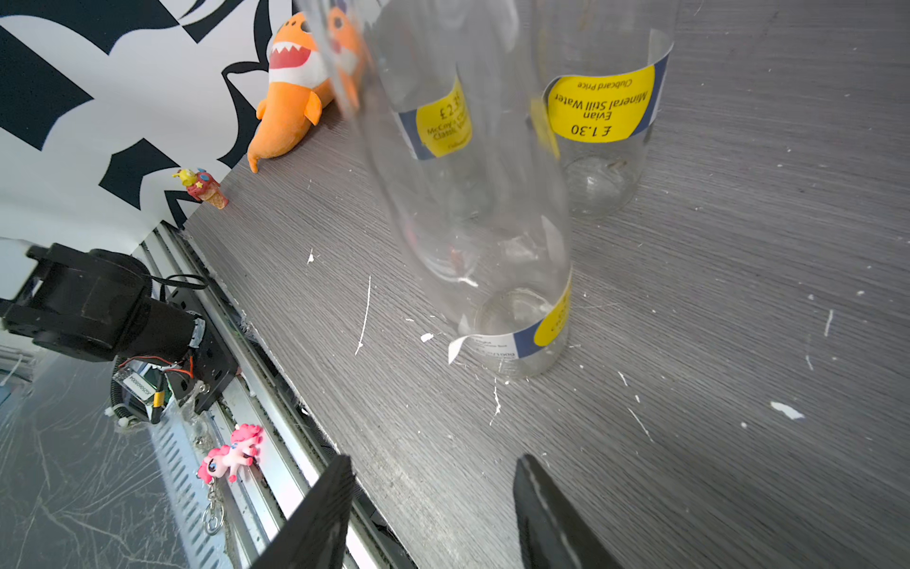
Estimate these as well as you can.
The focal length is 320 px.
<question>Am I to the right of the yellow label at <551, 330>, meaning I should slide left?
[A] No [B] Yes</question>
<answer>A</answer>
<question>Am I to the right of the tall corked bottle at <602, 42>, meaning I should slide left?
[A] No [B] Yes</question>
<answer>A</answer>
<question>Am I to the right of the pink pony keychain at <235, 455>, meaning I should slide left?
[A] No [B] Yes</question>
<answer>B</answer>
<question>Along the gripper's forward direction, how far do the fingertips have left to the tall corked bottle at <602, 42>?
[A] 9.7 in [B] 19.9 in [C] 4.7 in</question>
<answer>C</answer>
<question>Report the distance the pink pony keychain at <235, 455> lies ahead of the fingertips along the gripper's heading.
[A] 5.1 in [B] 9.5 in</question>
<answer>A</answer>
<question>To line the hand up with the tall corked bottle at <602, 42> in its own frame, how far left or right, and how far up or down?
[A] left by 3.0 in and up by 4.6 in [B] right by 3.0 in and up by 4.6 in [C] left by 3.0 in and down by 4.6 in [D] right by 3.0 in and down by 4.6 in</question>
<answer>B</answer>
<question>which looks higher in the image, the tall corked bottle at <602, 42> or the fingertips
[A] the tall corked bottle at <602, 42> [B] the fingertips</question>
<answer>A</answer>
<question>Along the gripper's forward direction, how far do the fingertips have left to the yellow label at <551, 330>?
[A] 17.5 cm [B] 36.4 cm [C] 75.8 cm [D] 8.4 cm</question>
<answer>D</answer>
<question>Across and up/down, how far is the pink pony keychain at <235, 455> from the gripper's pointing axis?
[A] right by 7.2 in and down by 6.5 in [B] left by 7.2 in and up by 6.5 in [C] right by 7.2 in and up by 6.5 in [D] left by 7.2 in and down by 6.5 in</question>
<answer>D</answer>
